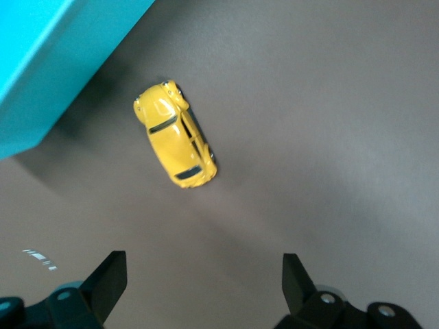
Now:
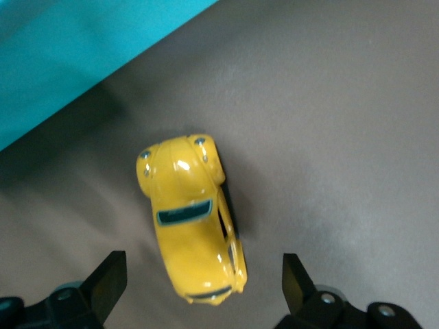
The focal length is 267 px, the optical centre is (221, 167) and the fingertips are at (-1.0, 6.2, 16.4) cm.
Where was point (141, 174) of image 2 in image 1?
[136, 110]
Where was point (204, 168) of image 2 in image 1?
[170, 97]
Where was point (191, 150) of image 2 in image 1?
[161, 89]
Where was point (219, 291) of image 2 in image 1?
[193, 168]
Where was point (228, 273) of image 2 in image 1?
[196, 159]
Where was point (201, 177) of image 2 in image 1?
[169, 103]
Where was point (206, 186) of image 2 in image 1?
[172, 108]
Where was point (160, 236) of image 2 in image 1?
[152, 139]
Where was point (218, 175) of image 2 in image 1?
[181, 102]
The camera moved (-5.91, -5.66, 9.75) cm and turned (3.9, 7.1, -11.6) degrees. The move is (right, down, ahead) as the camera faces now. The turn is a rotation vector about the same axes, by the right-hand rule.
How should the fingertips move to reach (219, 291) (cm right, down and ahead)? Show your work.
Match in image 1: (193, 168)
Lens distortion: small
Without the rotation = (193, 168) rotated by (-3.9, -7.1, 11.6) degrees = (158, 177)
Parallax in y = 177 - 291 = -114 px
Pixels from centre = 177 - 167 = 10 px
Depth = (focal length * move down - pixels from centre * move ahead) / parallax = (267 * (-5.66) - 10 * 9.75) / (-114) = (-1511.22 - 97.5) / (-114) = -1608.72 / (-114) = 14.1 cm
Right of the camera = (x - centre x) * depth / focal length = (219 - 221) * 14.1 / 267 = -0.1 cm
Down from the camera = (y - centre y) * depth / focal length = (291 - 167) * 14.1 / 267 = 6.5 cm
Offset = (right, down, depth) - fingertips = (-0.1, 6.5, 14.1) - (-1.0, 6.2, 16.4) = (0.9, 0.3, -2.3) cm
If I closed now, would that point be between the fingertips? yes
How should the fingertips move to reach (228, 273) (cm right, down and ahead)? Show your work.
Match in image 1: (196, 159)
Lens distortion: small
Without the rotation = (196, 159) rotated by (-3.9, -7.1, 11.6) degrees = (163, 169)
Parallax in y = 169 - 273 = -104 px
Pixels from centre = 169 - 167 = 2 px
Depth = (focal length * move down - pixels from centre * move ahead) / parallax = (267 * (-5.66) - 2 * 9.75) / (-104) = (-1511.22 - 19.5) / (-104) = -1530.72 / (-104) = 14.7 cm
Right of the camera = (x - centre x) * depth / focal length = (228 - 221) * 14.7 / 267 = 0.4 cm
Down from the camera = (y - centre y) * depth / focal length = (273 - 167) * 14.7 / 267 = 5.8 cm
Offset = (right, down, depth) - fingertips = (0.4, 5.8, 14.7) - (-1.0, 6.2, 16.4) = (1.4, -0.4, -1.7) cm
If I closed now, would that point be between the fingertips? yes
